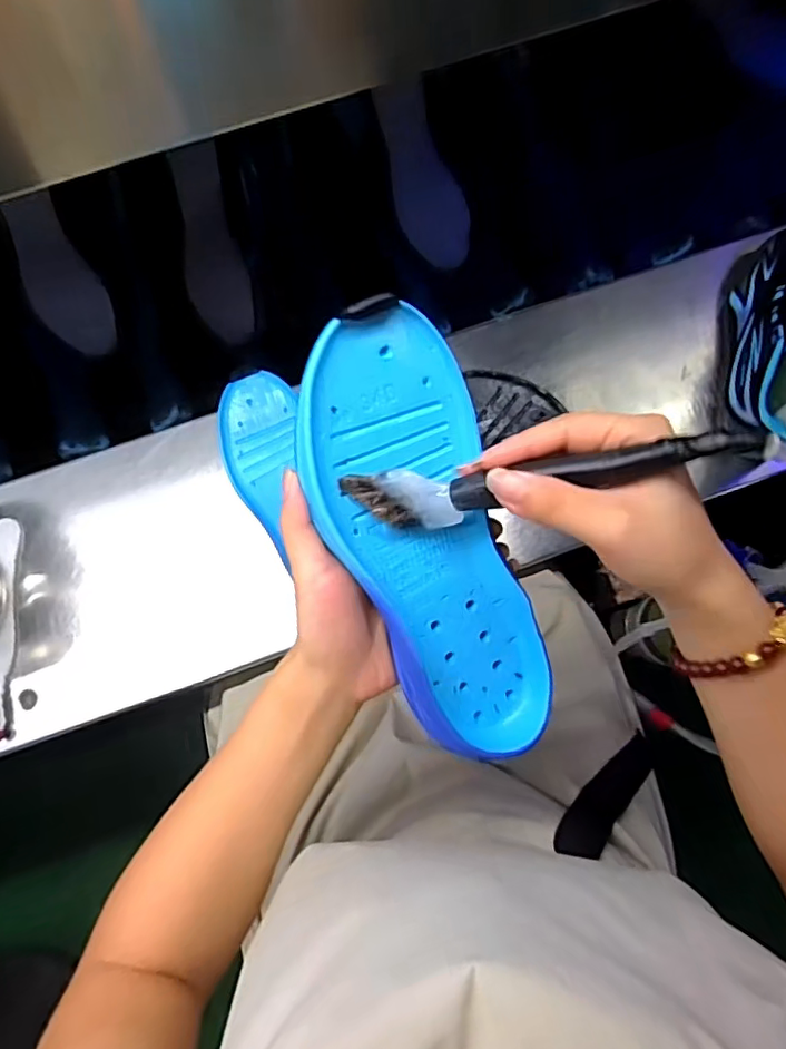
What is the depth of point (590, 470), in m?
0.275
